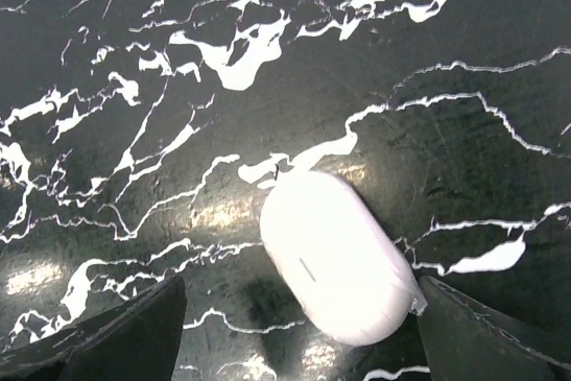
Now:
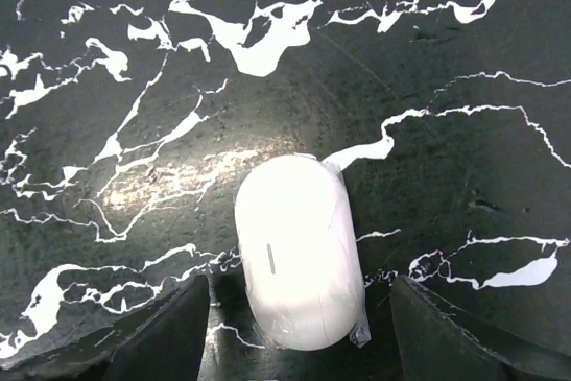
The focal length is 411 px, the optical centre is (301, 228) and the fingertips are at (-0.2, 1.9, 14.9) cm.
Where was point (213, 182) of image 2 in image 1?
[204, 184]
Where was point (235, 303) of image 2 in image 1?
[223, 290]
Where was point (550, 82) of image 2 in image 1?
[507, 68]
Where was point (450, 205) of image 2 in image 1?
[412, 193]
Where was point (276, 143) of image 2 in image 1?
[254, 146]
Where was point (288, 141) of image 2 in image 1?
[265, 144]
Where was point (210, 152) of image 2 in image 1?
[201, 158]
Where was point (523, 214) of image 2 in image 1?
[486, 198]
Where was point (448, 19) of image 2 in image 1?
[403, 20]
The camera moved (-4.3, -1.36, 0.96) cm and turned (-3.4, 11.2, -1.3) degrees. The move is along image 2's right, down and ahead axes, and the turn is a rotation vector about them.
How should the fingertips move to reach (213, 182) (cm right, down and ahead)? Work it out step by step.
Match in image 1: (204, 184)
Lens distortion: small
Corrected for the turn = (204, 184) rotated by (3.4, -11.2, 1.3) degrees = (114, 152)
Parallax in x = 114 - 213 = -99 px
Pixels from centre = 114 - 301 = -187 px
Depth = (focal length * move right - pixels from centre * move ahead) / parallax = (411 * (-4.3) - (-187) * 0.96) / (-99) = (-1767.3 - (-179.52)) / (-99) = -1587.78 / (-99) = 16.0 cm
Right of the camera = (x - centre x) * depth / focal length = (213 - 301) * 16.0 / 411 = -3.4 cm
Down from the camera = (y - centre y) * depth / focal length = (182 - 228) * 16.0 / 411 = -1.8 cm
From the fingertips = (right, down, depth) - fingertips = (-3.4, -1.8, 16.0) - (-0.2, 1.9, 14.9) = (-3.2, -3.7, 1.1) cm
Between the fingers? no
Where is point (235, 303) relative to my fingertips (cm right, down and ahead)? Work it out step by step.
Match in image 1: (223, 290)
Lens distortion: small
Corrected for the turn = (223, 290) rotated by (3.4, -11.2, 1.3) degrees = (135, 265)
Parallax in x = 135 - 235 = -100 px
Pixels from centre = 135 - 301 = -166 px
Depth = (focal length * move right - pixels from centre * move ahead) / parallax = (411 * (-4.3) - (-166) * 0.96) / (-100) = (-1767.3 - (-159.36)) / (-100) = -1607.94 / (-100) = 16.1 cm
Right of the camera = (x - centre x) * depth / focal length = (235 - 301) * 16.1 / 411 = -2.6 cm
Down from the camera = (y - centre y) * depth / focal length = (303 - 228) * 16.1 / 411 = 2.9 cm
From the fingertips = (right, down, depth) - fingertips = (-2.6, 2.9, 16.1) - (-0.2, 1.9, 14.9) = (-2.4, 1.0, 1.2) cm
Between the fingers? maybe
